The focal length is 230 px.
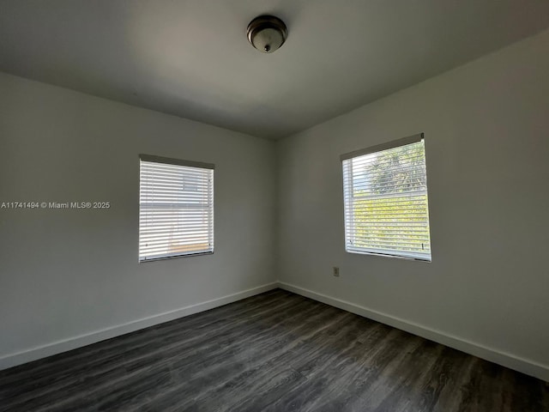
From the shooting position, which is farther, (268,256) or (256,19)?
(268,256)

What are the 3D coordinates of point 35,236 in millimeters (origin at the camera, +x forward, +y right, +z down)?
(2084, -2185, 279)

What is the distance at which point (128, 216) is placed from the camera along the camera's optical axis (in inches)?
101

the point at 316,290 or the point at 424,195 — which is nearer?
the point at 424,195

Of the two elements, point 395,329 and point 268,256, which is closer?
point 395,329

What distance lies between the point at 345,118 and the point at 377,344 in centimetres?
261

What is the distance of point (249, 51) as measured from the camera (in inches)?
71.5

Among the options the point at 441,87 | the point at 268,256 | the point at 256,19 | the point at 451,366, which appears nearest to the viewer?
the point at 256,19

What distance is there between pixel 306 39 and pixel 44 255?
2950 mm

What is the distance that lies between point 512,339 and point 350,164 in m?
2.17

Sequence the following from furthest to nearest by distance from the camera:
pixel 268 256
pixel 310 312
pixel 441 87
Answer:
pixel 268 256
pixel 310 312
pixel 441 87

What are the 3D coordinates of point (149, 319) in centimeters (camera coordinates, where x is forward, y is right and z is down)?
(263, -144, 131)

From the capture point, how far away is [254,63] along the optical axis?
1.96 m

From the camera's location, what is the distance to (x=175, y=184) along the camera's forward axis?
9.61ft

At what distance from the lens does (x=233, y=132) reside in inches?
138

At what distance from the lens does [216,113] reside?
9.53 feet

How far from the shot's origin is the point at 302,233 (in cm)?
354

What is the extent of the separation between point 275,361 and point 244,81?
2.58m

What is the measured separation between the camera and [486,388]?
5.28ft

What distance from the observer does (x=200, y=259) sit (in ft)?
10.1

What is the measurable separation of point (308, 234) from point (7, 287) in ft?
10.5

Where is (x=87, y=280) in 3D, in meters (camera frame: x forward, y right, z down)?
(2.30, -1.89, 0.75)

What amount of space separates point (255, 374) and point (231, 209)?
2.12 meters
